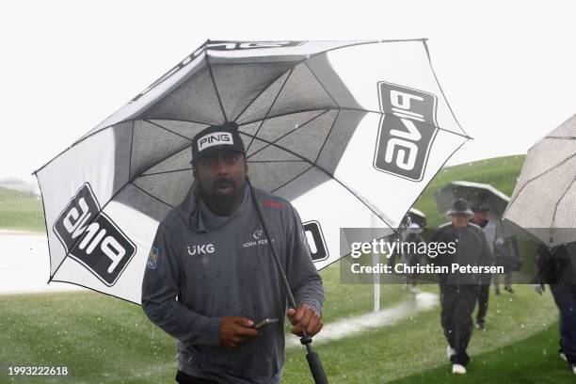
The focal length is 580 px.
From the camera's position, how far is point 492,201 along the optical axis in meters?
10.3

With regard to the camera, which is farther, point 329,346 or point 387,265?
point 387,265

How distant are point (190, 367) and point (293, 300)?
1.79 ft

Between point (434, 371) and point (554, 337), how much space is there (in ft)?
8.85

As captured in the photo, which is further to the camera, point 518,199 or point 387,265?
point 387,265

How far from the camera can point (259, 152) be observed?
129 inches

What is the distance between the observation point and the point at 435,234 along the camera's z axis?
7117 millimetres

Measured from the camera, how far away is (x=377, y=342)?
386 inches

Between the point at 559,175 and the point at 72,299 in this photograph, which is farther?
the point at 72,299

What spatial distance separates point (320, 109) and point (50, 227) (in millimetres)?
1556

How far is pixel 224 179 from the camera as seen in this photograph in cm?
248

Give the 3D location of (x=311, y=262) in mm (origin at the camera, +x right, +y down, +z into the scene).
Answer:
(100, 305, 2543)

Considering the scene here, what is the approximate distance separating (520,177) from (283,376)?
459 centimetres

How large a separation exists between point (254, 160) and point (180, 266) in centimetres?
100

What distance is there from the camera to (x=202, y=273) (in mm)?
2398

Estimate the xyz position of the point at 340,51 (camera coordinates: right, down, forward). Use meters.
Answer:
(0.28, -0.74, 3.08)

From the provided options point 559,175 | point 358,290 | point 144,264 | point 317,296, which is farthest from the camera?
point 358,290

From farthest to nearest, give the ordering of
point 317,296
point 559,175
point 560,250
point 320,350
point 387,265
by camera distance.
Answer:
point 387,265 → point 320,350 → point 560,250 → point 559,175 → point 317,296

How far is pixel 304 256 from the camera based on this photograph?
2.52m

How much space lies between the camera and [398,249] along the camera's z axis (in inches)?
539

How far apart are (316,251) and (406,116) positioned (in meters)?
0.92

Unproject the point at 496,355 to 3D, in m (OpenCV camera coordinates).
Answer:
(2.94, 2.30, 8.23)

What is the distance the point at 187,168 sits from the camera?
3.19m
